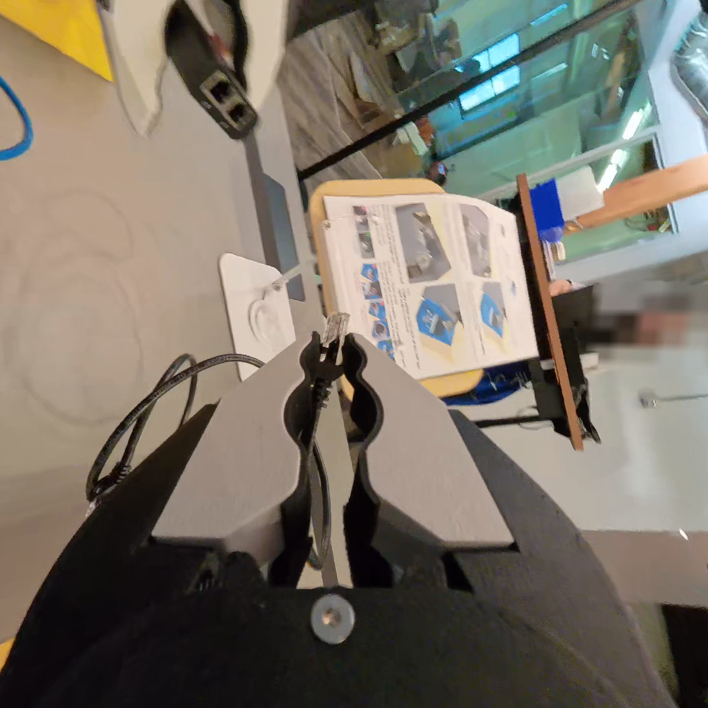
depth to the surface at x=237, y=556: 0.057 metres.
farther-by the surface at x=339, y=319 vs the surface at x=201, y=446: 0.063 metres.
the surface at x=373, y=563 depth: 0.553 metres.
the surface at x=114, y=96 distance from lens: 0.445 metres.
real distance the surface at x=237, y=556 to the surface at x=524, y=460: 4.917 metres.
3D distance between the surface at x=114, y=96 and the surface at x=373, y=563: 0.737 metres.
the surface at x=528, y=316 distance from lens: 0.731 metres.
